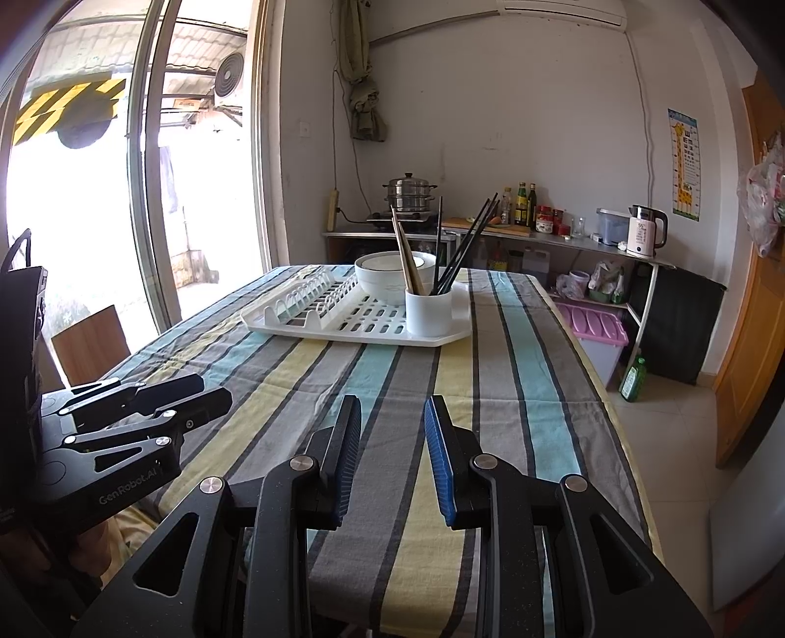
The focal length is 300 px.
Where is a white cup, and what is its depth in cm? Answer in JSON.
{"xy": [429, 315], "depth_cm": 40.8}
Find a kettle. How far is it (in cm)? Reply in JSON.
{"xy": [641, 238], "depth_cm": 94.6}
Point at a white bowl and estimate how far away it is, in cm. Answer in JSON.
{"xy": [380, 275], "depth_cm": 49.1}
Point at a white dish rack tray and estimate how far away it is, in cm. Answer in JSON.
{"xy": [339, 320], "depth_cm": 49.5}
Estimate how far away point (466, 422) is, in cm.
28.3
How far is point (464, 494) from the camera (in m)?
0.069
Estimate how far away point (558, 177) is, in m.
1.361
